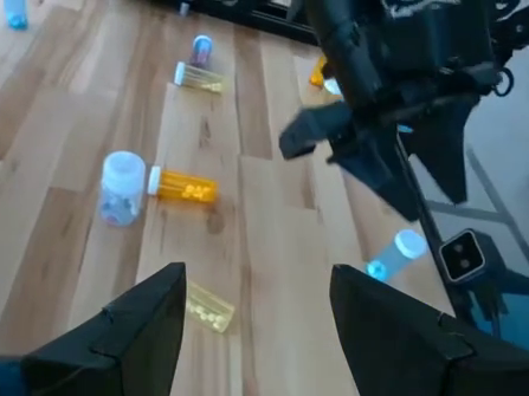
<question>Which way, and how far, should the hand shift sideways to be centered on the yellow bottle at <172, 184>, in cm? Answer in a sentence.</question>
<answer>Relative to the jaws, the side-to-side position of the yellow bottle at <172, 184> is 6.6 cm to the left.</answer>
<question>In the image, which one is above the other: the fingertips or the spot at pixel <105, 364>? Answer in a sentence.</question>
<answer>In the image, the fingertips are above the spot at pixel <105, 364>.</answer>
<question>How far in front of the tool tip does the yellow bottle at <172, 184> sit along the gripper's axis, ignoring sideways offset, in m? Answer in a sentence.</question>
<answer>Ignoring sideways offset, the yellow bottle at <172, 184> is ahead of the fingertips along the tool axis by 0.254 m.</answer>
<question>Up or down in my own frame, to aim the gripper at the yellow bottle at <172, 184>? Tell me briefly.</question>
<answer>You'd move down.</answer>
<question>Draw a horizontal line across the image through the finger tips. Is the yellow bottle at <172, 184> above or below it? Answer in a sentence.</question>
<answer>In the image, the yellow bottle at <172, 184> is above the finger tips.</answer>
